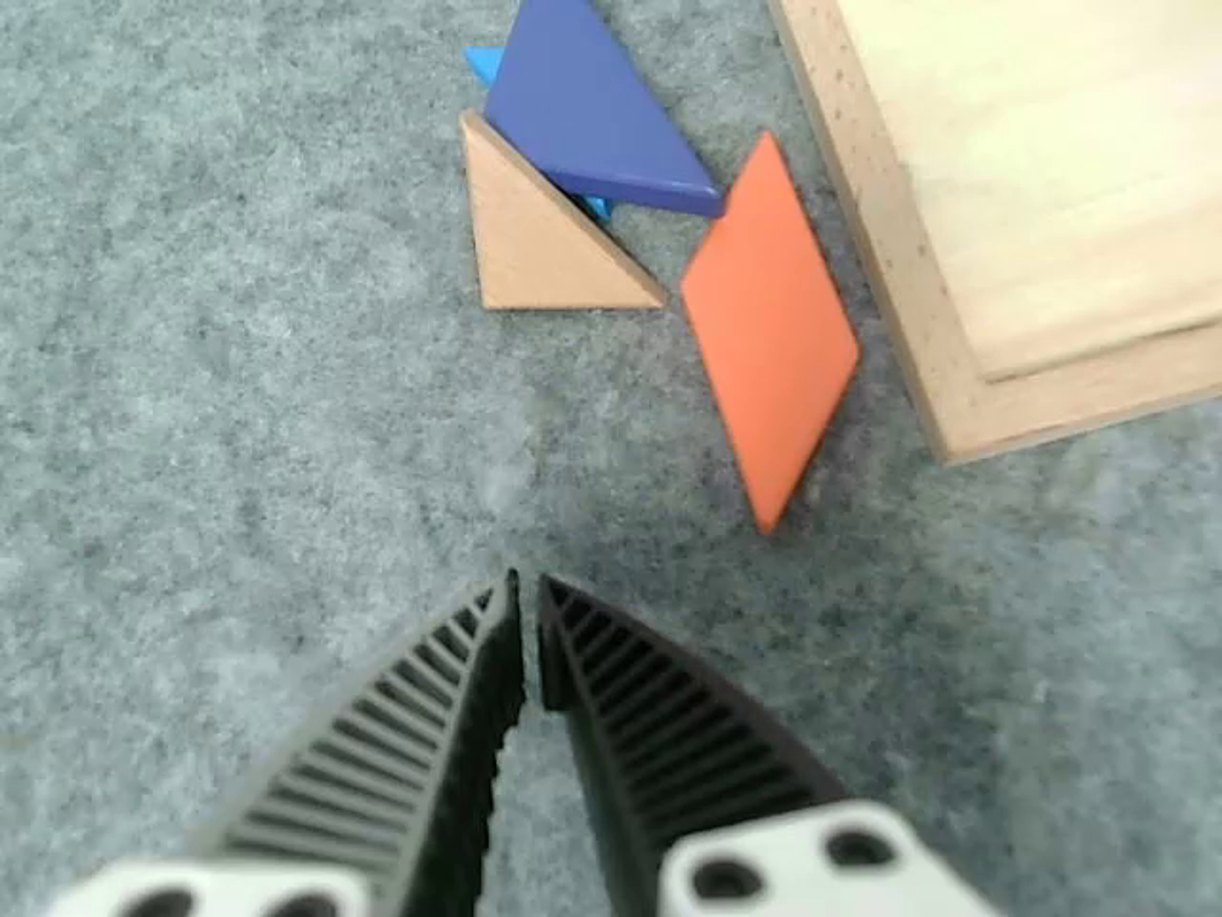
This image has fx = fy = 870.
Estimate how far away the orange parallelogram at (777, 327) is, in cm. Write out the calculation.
Real size ≈ 2.4 cm
Opposite edges: (700, 354), (843, 305)
Size in pixels = √((843 - 700)² + (354 - 305)²) = 151 px
Depth = focal length × real size / size in pixels = 870 × 2.4 / 151 = 13.8 cm
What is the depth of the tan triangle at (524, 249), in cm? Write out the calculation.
Real size ≈ 2.2 cm
Opposite edges: (481, 296), (572, 200)
Size in pixels = √((572 - 481)² + (296 - 200)²) = 132 px
Depth = focal length × real size / size in pixels = 870 × 2.2 / 132 = 14.5 cm
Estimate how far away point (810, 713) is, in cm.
13.2
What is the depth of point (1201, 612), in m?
0.13
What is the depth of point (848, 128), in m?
0.15
